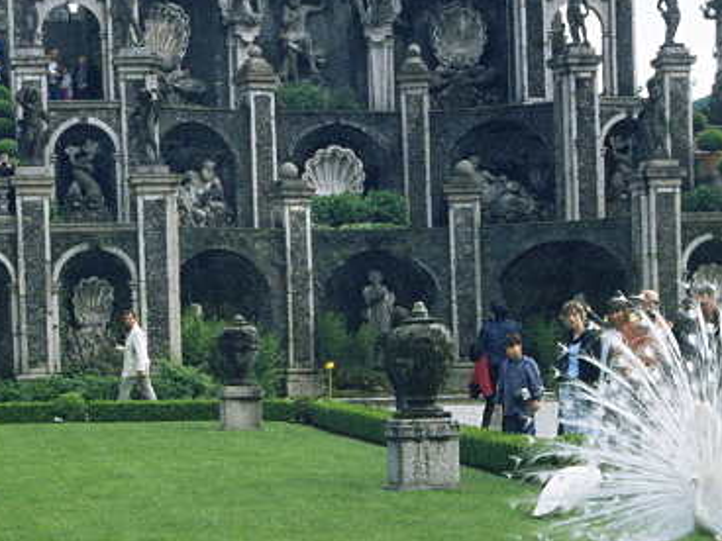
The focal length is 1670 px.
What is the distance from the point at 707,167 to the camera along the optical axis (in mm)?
48912

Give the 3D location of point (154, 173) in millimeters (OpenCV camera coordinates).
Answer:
(-5192, -2431, 41853)

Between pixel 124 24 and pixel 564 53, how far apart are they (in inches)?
526

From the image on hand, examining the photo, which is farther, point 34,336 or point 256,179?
point 256,179

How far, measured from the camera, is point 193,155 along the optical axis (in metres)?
49.8

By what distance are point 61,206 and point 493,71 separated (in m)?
15.6

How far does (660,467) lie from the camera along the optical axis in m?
11.3

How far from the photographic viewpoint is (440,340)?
55.9 ft

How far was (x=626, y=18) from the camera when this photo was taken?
56.0 metres

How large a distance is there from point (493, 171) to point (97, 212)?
45.5 ft

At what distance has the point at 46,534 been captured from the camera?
13243 mm

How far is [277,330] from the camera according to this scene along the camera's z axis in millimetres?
43359

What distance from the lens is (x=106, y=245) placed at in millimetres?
41392

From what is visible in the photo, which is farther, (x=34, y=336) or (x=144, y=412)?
(x=34, y=336)

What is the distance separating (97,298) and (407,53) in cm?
1688

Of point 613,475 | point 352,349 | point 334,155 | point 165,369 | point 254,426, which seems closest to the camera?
point 613,475

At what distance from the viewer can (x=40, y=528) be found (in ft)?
44.7

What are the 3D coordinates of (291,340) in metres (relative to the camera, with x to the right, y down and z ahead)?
(-1.80, 1.79, 43.02)

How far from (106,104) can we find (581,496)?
37.0m

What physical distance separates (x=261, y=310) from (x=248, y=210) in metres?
5.45

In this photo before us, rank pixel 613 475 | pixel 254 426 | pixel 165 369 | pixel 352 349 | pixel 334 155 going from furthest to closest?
pixel 334 155
pixel 352 349
pixel 165 369
pixel 254 426
pixel 613 475

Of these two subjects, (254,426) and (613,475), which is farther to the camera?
(254,426)

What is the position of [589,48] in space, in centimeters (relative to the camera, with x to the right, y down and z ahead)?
(664, -647, 5029)
